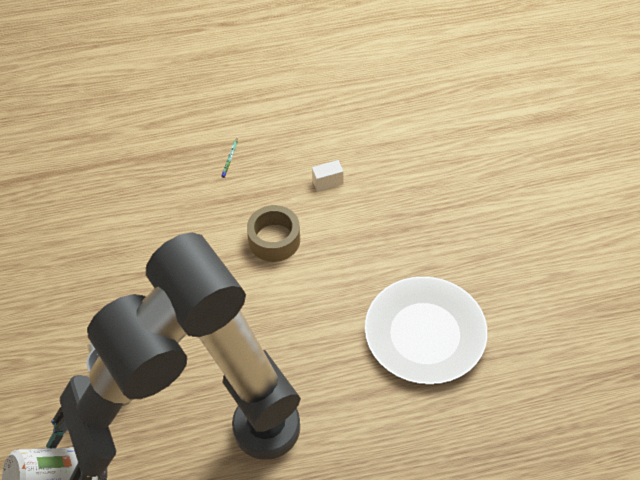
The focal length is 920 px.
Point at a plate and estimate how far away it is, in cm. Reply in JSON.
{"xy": [426, 330], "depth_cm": 172.2}
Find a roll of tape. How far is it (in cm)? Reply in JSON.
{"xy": [269, 219], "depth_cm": 185.2}
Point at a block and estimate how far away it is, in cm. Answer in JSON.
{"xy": [327, 175], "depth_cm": 188.5}
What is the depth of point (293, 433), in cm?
157.5
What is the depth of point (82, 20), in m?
2.225
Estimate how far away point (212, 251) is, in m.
1.154
